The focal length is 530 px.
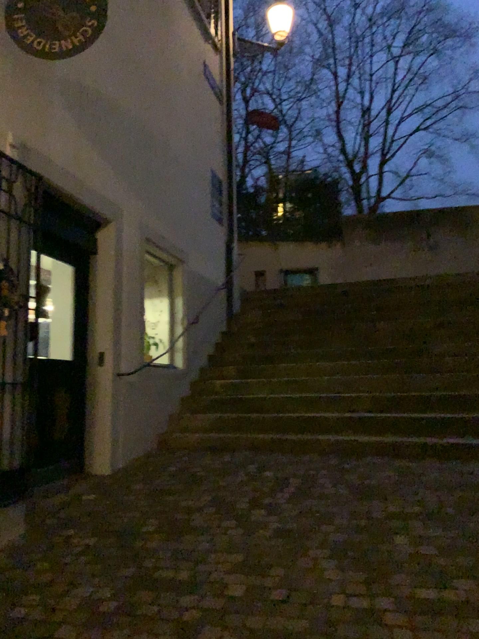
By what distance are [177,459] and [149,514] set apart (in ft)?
4.12

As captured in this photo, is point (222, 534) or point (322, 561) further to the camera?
point (222, 534)

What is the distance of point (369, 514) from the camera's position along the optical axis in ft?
10.0

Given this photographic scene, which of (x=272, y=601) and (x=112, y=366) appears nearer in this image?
(x=272, y=601)

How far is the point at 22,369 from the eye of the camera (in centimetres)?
321

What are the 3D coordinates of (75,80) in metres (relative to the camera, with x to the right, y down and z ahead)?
(-1.23, -1.75, 4.00)

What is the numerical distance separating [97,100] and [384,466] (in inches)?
144

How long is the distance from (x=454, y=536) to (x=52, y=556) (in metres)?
2.08

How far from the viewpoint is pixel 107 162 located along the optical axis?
14.6 feet

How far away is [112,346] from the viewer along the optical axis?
4.49 m

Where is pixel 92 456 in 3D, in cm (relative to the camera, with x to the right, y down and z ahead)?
(-118, 116, 429)

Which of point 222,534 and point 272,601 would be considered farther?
point 222,534

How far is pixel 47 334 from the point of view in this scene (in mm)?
4434

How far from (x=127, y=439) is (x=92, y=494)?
823 mm

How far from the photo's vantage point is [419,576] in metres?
2.34

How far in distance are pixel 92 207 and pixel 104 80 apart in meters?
1.15

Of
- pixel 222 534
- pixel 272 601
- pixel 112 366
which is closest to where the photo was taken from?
pixel 272 601

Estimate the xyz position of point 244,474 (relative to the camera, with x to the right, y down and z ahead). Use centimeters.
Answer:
(5, 121, 398)

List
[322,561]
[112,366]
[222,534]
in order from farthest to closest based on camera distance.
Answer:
1. [112,366]
2. [222,534]
3. [322,561]

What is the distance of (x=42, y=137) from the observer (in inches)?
139

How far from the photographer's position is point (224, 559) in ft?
8.65

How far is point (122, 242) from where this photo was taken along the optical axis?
15.3 feet

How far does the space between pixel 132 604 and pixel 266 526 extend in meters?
0.93
